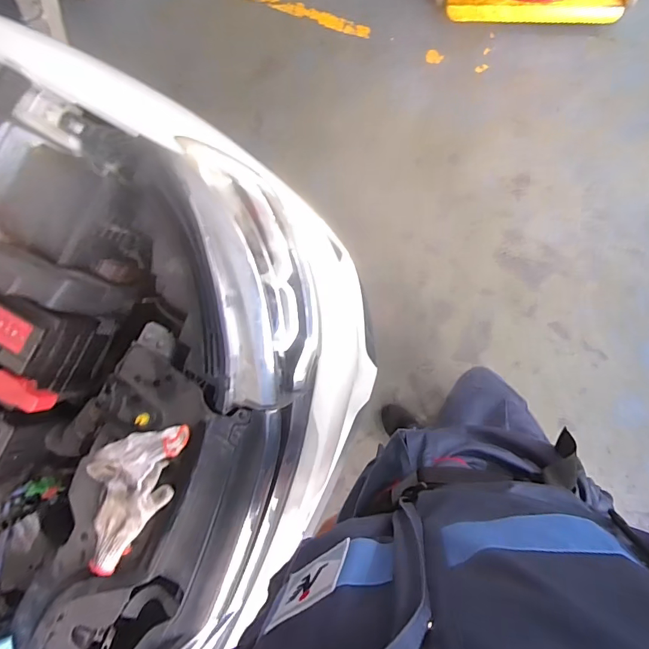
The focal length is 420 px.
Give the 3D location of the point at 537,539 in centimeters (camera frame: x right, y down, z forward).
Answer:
(15.2, 15.2, 28.2)

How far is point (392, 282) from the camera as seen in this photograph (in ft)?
4.58

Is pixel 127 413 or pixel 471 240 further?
pixel 471 240

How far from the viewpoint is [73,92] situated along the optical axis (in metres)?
0.73

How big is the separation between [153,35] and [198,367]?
1693 millimetres

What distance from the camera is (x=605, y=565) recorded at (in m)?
0.24

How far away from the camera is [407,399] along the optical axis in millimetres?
1410

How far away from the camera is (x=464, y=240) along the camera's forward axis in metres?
1.35

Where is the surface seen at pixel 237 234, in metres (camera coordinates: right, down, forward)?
(-0.136, -0.152, 0.712)

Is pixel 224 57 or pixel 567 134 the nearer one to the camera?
pixel 567 134

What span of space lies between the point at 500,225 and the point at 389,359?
60.7cm

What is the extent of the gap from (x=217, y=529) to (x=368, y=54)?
1.56 meters

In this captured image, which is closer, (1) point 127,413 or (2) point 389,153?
(1) point 127,413

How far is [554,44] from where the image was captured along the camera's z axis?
1.33m

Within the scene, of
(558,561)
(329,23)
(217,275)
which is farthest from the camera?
(329,23)

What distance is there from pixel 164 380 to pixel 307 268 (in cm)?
30.7

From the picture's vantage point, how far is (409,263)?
1376 millimetres

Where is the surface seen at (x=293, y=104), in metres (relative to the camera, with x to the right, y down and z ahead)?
(-0.105, -0.850, 1.586)

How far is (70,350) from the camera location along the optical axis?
0.84 meters

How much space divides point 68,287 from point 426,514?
701mm

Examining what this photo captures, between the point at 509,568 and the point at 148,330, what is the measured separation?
682 mm

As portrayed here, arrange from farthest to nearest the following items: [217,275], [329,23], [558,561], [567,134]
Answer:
[329,23], [567,134], [217,275], [558,561]

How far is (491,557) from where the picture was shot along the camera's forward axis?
0.904 feet
